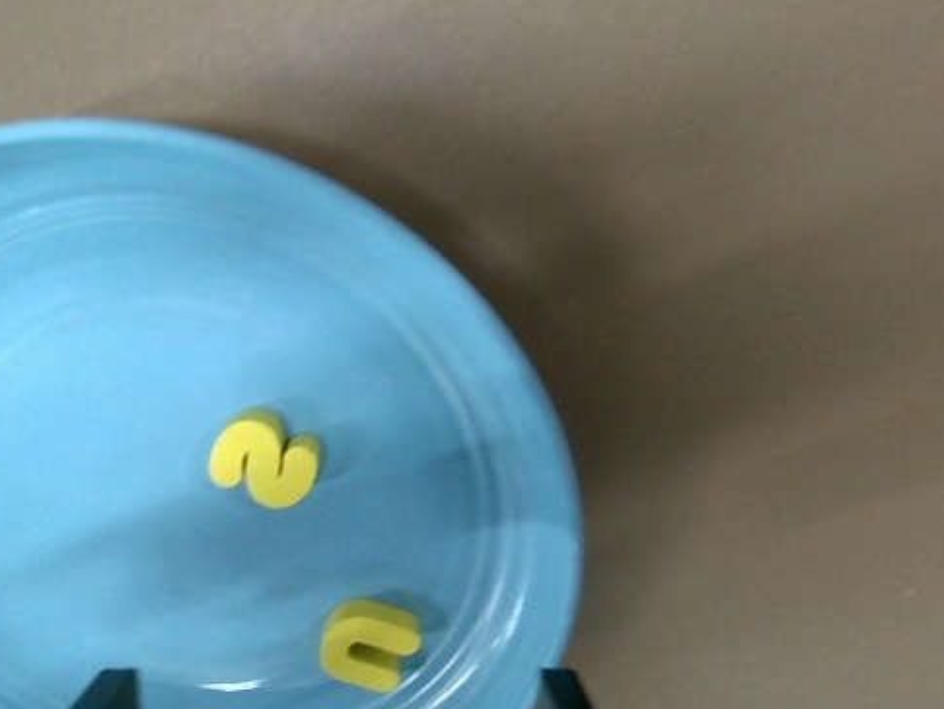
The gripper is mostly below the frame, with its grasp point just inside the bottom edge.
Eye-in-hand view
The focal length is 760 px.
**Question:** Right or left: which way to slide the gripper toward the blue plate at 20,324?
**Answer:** Left.

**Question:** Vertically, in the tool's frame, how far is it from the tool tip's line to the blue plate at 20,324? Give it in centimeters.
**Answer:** 8.0 cm up.

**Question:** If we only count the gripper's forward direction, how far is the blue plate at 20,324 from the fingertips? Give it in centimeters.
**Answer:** 1.7 cm.

